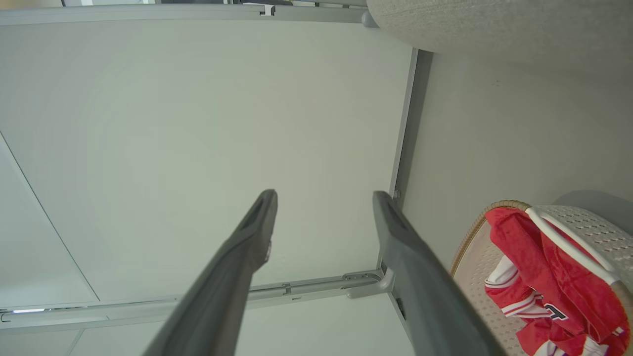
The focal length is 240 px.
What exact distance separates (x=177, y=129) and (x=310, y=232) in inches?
22.41

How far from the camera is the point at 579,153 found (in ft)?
1.21

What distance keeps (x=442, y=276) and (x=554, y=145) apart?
516mm

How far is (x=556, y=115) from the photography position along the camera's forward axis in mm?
400

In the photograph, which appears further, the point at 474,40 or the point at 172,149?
the point at 172,149

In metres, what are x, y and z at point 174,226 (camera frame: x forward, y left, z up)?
(0.833, 0.487, -0.169)

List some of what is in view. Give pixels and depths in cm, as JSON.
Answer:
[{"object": "basket", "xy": [583, 223], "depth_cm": 28.6}]

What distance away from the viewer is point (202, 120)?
69.3 cm

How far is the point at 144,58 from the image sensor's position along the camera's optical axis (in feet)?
1.98

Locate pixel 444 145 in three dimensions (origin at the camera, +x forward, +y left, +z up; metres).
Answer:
(0.692, -0.370, 0.092)

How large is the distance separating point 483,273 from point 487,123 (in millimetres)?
326

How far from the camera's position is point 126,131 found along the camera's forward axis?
67.3 cm

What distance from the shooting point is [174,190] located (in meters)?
0.77

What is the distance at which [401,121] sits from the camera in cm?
78.0

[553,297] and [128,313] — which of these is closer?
[553,297]

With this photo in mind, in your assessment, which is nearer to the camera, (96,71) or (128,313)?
(96,71)

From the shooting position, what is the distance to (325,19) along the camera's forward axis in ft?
2.05

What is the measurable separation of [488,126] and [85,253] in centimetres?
130.1
